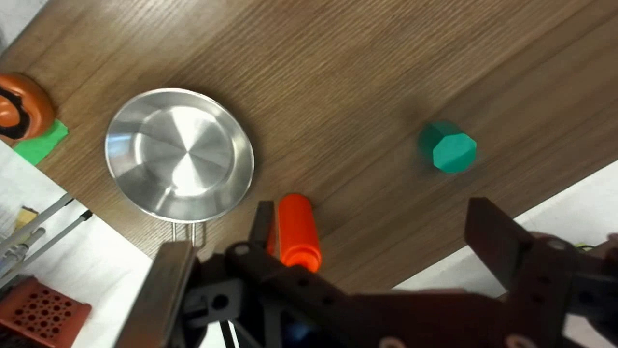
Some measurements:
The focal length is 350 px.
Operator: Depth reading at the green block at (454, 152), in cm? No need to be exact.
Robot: Its depth is about 31 centimetres.
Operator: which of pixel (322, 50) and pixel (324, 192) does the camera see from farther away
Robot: That would be pixel (324, 192).
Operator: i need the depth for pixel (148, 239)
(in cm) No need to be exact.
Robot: 40 centimetres, roughly.
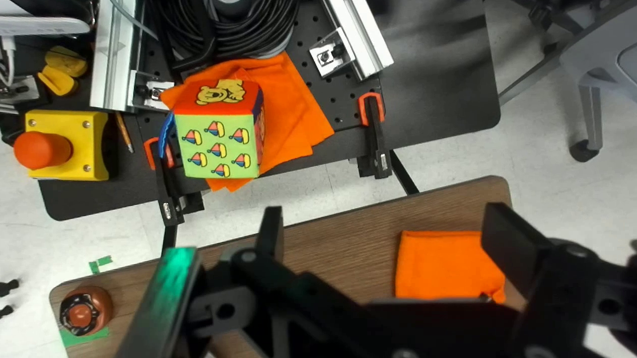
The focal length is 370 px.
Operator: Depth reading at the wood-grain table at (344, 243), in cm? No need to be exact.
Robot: Its depth is about 50 centimetres.
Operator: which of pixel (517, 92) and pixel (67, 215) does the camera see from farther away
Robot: That would be pixel (517, 92).
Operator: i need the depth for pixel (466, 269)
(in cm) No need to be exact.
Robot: 48 centimetres, roughly.
